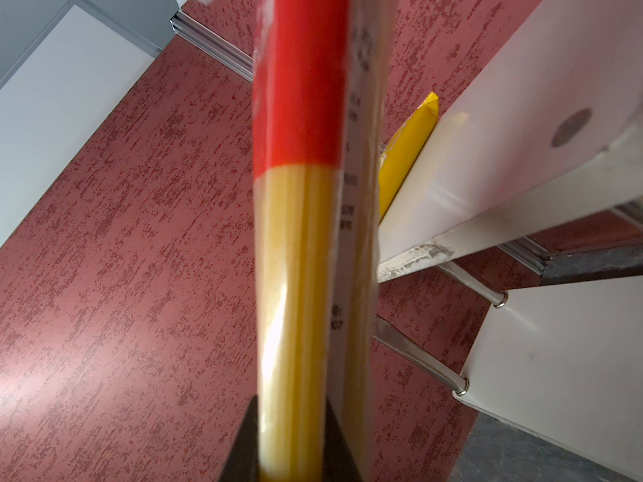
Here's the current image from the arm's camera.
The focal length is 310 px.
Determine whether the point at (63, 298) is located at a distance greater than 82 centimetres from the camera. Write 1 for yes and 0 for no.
0
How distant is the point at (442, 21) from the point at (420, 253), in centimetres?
36.0 centimetres
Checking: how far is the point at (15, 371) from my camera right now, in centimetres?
54.3 centimetres
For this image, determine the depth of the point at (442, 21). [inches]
15.9 inches
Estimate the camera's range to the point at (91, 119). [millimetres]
649 millimetres
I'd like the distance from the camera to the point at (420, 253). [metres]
0.178 metres
